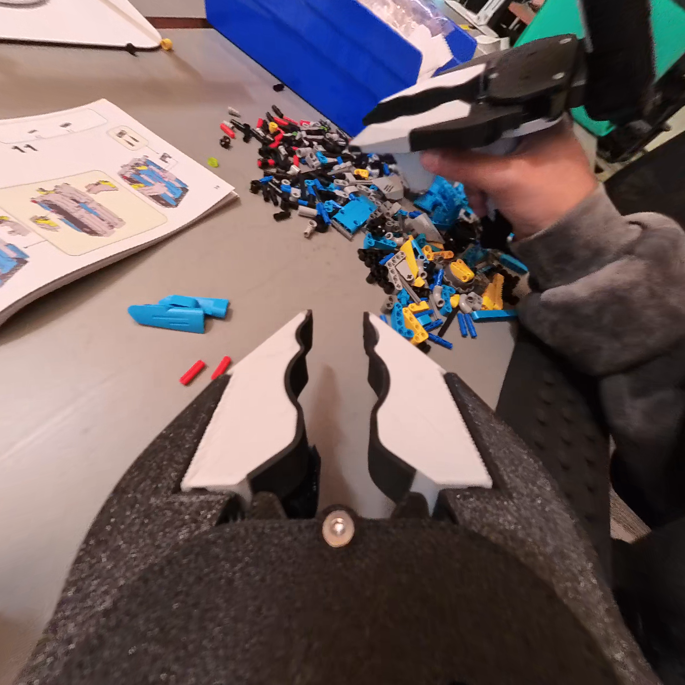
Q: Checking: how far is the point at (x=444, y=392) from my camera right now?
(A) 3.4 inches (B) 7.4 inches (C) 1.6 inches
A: (A) 3.4 inches
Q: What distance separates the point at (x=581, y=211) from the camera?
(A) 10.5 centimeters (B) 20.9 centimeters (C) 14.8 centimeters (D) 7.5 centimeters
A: (B) 20.9 centimeters
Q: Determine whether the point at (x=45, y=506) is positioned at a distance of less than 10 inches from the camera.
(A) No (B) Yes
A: (B) Yes
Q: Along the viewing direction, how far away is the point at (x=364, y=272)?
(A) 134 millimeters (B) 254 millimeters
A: (B) 254 millimeters
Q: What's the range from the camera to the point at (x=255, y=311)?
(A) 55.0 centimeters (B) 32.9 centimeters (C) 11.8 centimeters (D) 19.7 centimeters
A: (D) 19.7 centimeters
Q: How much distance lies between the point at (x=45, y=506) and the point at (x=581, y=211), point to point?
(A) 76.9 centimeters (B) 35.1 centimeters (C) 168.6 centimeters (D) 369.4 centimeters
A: (B) 35.1 centimeters
